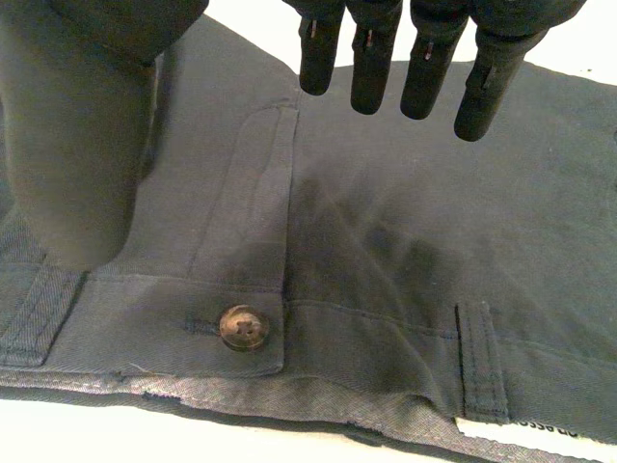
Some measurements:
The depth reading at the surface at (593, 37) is 0.52 meters.
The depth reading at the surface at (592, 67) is 0.54 meters.
